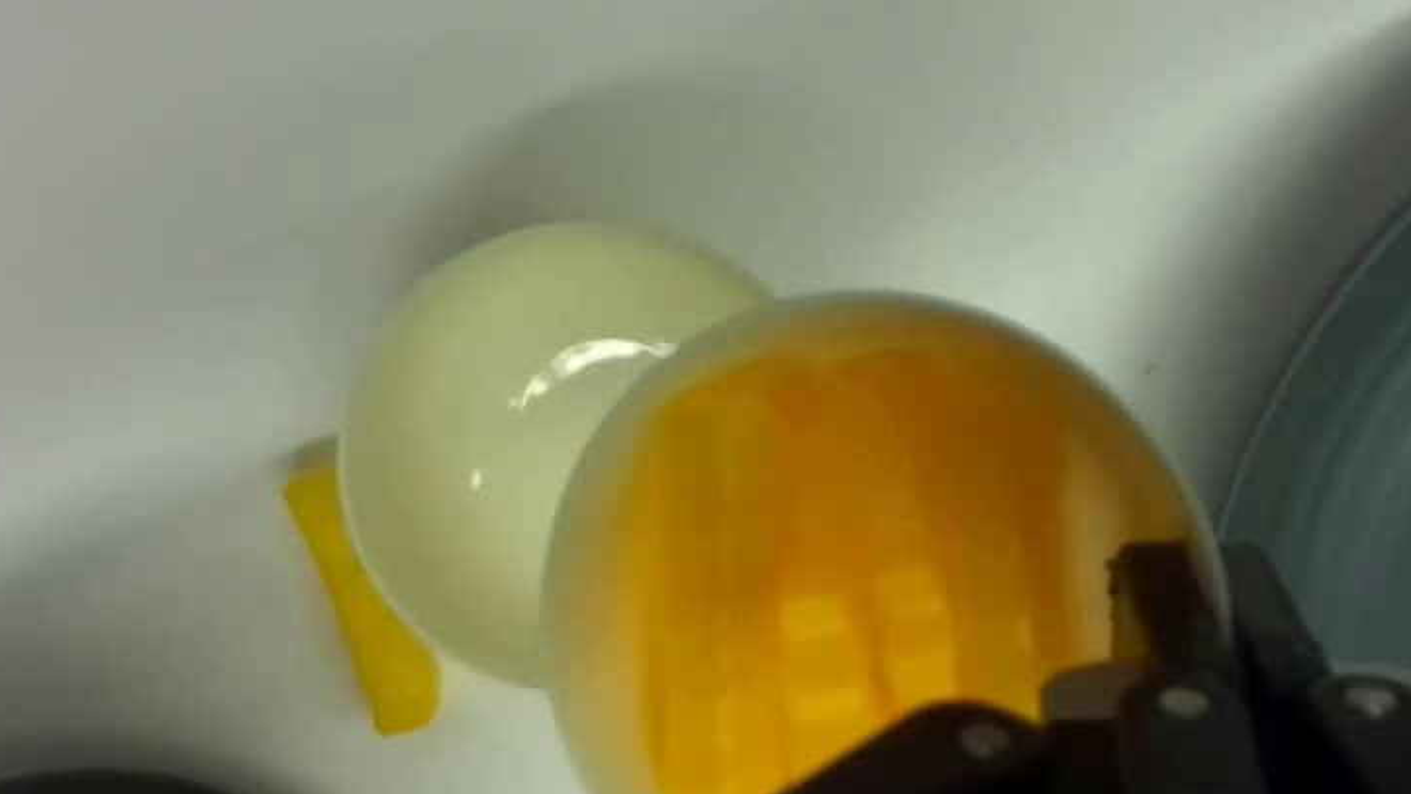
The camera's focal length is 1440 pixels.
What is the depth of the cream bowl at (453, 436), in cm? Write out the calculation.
Physical span ≈ 7.5 cm
Edge pixels: (400, 615), (620, 229)
Apparent span = √((620 − 400)² + (615 − 229)²) = 444 px
Depth = focal length × physical span / apparent span = 1440 × 7.5 / 444 = 24.3 cm
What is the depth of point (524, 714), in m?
0.28
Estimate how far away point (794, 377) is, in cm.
17.5
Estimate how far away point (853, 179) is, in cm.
26.7
